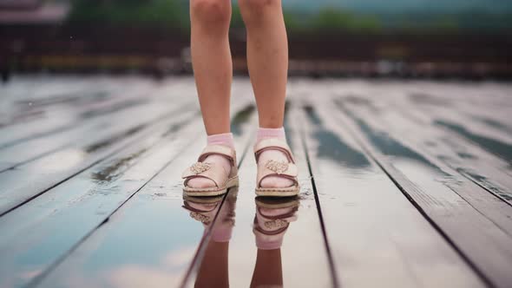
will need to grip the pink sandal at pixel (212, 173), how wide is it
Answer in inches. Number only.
2.8
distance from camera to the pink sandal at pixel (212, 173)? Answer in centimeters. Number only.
148.4
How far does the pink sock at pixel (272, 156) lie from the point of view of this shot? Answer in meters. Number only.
1.518
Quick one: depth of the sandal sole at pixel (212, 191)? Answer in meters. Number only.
1.473
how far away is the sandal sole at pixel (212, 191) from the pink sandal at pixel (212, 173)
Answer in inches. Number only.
1.2
